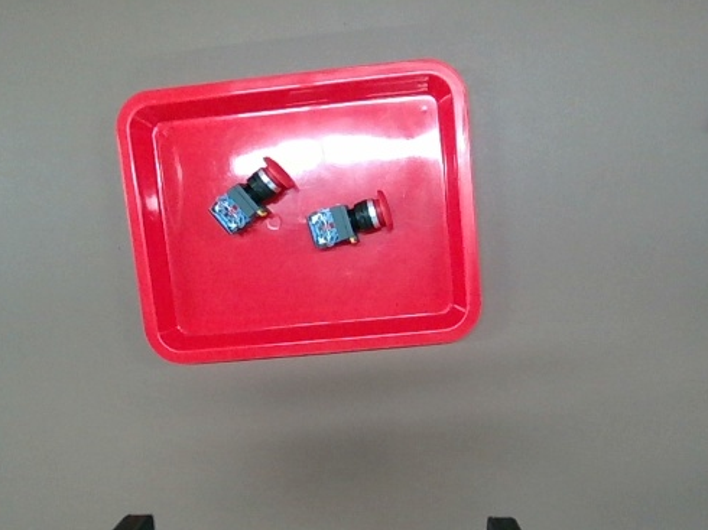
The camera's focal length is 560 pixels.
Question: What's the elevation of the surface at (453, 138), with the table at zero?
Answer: Its height is 1.9 centimeters.

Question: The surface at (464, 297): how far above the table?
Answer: It's 1.9 centimeters up.

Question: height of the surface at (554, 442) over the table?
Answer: Its height is 0.0 centimeters.

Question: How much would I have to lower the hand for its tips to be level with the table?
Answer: The tips are 41.4 centimeters up.

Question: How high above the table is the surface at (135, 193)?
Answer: Its height is 2.7 centimeters.

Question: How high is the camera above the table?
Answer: The camera is at 56.6 centimeters.

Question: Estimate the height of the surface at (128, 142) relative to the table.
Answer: It's 2.9 centimeters up.

